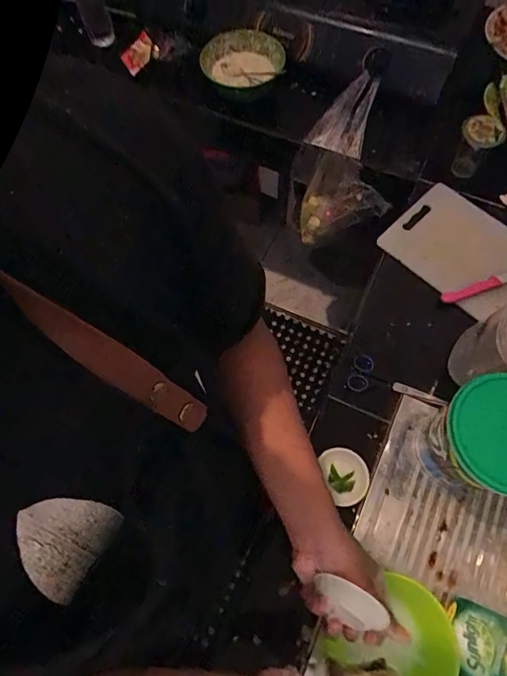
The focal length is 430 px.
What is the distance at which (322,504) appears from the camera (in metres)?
0.441

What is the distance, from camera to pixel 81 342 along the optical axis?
21.0 cm

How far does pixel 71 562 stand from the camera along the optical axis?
249 millimetres

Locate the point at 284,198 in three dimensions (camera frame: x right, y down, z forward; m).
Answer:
(0.116, -0.528, 1.638)

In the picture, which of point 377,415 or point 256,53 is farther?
point 256,53

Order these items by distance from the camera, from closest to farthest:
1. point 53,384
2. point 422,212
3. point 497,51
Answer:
1. point 53,384
2. point 422,212
3. point 497,51

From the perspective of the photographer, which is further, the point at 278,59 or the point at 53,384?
the point at 278,59

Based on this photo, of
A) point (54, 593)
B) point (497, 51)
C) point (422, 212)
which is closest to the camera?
point (54, 593)

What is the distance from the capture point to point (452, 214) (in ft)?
2.715

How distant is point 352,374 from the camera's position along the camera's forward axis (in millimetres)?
696

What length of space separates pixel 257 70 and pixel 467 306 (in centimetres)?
72.6

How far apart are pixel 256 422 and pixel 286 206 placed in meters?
1.330

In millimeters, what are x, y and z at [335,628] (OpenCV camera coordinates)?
(82, 290, 433)

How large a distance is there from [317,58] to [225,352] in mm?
827

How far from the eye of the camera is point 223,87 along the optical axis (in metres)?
0.989

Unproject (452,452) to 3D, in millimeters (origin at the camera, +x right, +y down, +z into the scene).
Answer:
(241, 139, 523)

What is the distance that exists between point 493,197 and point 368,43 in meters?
0.458

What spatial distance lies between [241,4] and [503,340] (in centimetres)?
97.0

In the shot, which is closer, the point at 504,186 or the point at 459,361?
the point at 459,361

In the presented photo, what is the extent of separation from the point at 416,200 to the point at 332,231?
256 millimetres

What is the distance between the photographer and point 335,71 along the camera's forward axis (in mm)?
904

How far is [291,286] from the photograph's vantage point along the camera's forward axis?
64.64 inches

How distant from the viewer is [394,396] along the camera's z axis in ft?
2.231
